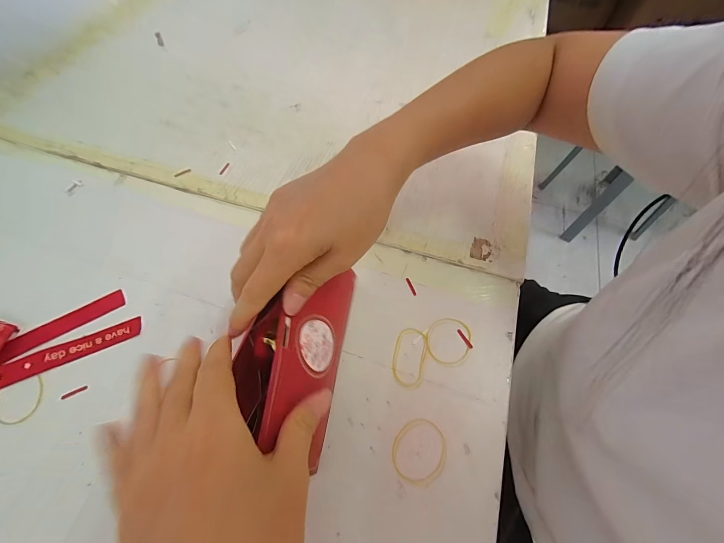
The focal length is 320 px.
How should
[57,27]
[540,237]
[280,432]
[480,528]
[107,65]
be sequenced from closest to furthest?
[280,432], [480,528], [107,65], [57,27], [540,237]

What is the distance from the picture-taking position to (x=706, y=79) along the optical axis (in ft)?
0.587

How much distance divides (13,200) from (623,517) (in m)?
0.594

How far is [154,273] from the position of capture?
0.302 meters

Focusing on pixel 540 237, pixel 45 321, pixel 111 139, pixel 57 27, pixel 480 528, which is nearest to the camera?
pixel 480 528

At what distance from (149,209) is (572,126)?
1.343 feet

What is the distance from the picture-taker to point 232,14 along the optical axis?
1.779ft

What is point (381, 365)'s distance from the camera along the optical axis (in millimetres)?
263

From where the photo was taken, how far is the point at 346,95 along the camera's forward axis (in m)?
0.427

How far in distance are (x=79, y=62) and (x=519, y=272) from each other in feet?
2.136

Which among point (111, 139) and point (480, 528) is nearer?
point (480, 528)

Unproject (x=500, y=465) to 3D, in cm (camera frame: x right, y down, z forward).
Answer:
(10.1, 14.1, 23.0)

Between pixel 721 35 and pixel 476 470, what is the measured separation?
30.8cm

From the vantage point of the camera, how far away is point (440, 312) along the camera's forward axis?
286 mm

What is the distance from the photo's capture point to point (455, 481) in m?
0.226

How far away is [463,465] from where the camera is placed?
0.754 feet

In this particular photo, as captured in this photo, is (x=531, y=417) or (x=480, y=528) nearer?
(x=480, y=528)

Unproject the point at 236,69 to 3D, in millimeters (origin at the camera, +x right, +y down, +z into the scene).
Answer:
(-184, -298, 466)

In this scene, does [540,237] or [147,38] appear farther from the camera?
[540,237]

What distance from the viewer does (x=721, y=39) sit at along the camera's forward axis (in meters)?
0.178

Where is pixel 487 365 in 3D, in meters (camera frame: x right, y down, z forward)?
(0.104, 0.078, 0.263)

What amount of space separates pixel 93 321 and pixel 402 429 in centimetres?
28.1

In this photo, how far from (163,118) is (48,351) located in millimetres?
299
